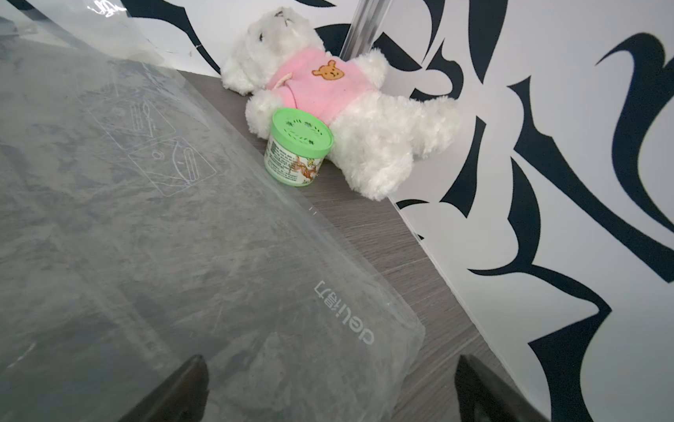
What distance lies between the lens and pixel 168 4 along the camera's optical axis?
1.106 feet

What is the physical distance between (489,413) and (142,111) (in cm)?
34.3

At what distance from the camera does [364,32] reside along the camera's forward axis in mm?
440

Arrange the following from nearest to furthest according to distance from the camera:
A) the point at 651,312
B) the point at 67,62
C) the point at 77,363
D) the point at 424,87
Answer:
the point at 77,363, the point at 651,312, the point at 67,62, the point at 424,87

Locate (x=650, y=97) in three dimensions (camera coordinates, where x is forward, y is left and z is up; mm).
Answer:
(226, -271, 91)

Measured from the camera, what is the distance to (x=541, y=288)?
0.30m

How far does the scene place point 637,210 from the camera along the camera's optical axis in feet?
0.78

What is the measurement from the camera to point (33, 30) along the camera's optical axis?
0.28m

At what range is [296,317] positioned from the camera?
0.20 m

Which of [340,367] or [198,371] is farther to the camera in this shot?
[340,367]

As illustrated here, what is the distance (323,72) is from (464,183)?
22.6cm

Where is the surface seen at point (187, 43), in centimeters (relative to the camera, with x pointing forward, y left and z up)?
(37.1, 20.5, 21.5)

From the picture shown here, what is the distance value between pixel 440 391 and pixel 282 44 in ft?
1.23

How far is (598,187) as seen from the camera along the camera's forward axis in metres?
0.26

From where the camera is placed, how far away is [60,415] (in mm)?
125

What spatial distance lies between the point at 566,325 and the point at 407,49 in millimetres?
391

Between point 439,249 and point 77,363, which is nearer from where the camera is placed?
point 77,363

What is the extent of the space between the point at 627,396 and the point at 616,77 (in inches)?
11.21

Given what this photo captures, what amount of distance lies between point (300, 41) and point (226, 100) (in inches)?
4.71

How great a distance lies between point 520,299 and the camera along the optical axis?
12.41 inches

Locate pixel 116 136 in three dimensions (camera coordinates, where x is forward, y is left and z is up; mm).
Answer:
(237, 195, 61)

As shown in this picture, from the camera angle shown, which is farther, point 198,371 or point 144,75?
point 144,75

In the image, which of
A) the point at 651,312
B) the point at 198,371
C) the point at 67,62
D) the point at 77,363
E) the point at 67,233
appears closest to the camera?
the point at 198,371
